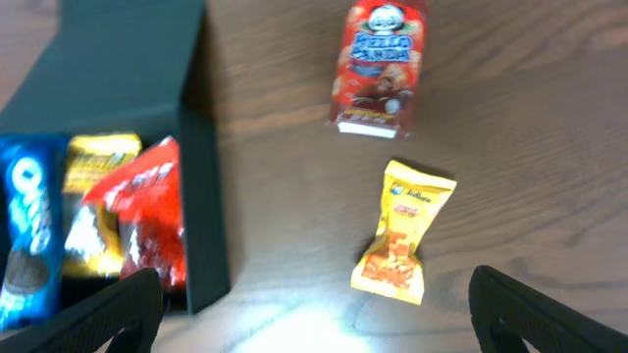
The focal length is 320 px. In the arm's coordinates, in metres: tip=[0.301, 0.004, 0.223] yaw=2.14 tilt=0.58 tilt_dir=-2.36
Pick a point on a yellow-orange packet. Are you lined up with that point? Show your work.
Yellow-orange packet: at (417, 191)
Going straight down, the gripper lands at: (343, 240)
Gap right in the image ≈ 0.070 m
Gap up in the image ≈ 0.048 m
Image right, in the arm's axes = (cos(yaw), sin(yaw)) = (cos(2.14), sin(2.14)) = (-0.539, 0.842)
Image up, in the arm's axes = (-sin(yaw), cos(yaw)) = (-0.842, -0.539)
Move = gap right × image right + gap up × image up = 0.070 × (-0.539, 0.842) + 0.048 × (-0.842, -0.539) = (-0.078, 0.033) m
Target = tip + move = (0.301, 0.004) + (-0.078, 0.033) = (0.223, 0.037) m
Length of the move = √((-0.078)² + 0.033²) = 0.085 m
Lined up (within 0.02 m)? 0.085 ≥ 0.02, so no
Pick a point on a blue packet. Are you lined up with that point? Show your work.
Blue packet: at (31, 153)
Going straight down, the gripper lands at: (343, 240)
Gap right in the image ≈ -0.292 m
Gap up in the image ≈ 0.080 m
Image right, in the arm's axes = (cos(yaw), sin(yaw)) = (cos(2.14), sin(2.14)) = (-0.539, 0.842)
Image up, in the arm's axes = (-sin(yaw), cos(yaw)) = (-0.842, -0.539)
Move = gap right × image right + gap up × image up = -0.292 × (-0.539, 0.842) + 0.080 × (-0.842, -0.539) = (0.090, -0.289) m
Target = tip + move = (0.301, 0.004) + (0.090, -0.289) = (0.391, -0.285) m
Length of the move = √(0.090² + (-0.289)²) = 0.303 m
Lined up (within 0.02 m)? 0.303 ≥ 0.02, so no
